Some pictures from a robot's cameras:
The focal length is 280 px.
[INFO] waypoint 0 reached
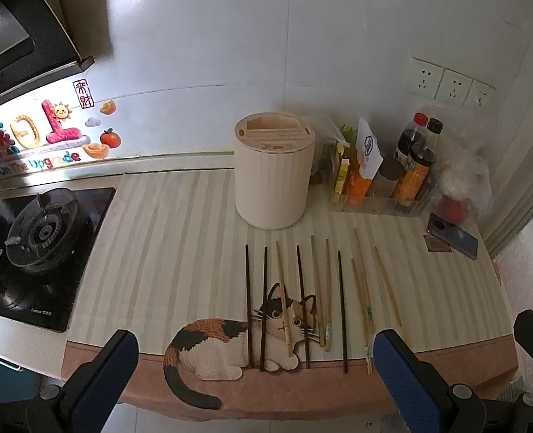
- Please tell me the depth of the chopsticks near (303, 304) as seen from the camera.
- 18 inches
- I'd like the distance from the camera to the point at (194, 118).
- 23 inches
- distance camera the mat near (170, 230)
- 22 inches
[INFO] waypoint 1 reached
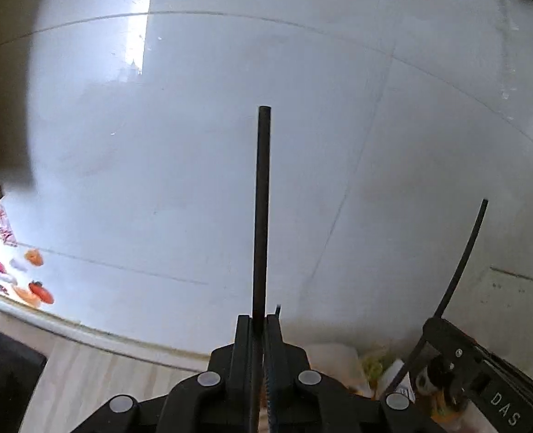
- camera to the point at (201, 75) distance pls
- 8 inches
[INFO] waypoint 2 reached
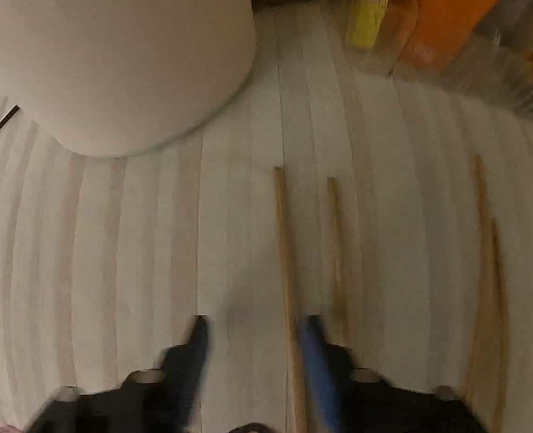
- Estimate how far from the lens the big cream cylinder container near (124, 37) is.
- 3 inches
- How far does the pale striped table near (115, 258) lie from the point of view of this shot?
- 5 inches
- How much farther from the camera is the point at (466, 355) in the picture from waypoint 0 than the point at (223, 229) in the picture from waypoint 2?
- 10 inches
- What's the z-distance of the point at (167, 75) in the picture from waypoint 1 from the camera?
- 8 inches
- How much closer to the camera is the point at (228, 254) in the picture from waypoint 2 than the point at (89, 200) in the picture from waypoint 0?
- 18 inches
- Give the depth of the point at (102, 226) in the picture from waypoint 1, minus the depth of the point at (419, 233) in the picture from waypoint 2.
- 6 inches
